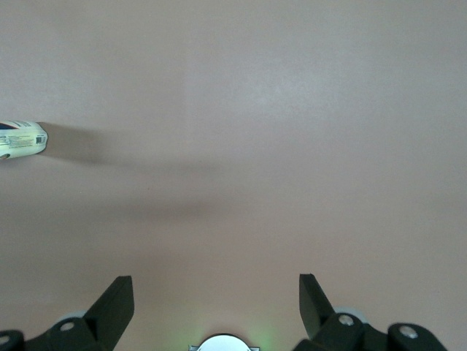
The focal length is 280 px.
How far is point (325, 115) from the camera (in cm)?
62.3
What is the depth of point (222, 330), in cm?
73.7
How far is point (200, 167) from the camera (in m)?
0.647
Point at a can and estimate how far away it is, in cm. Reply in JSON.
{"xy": [22, 139], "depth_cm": 55.6}
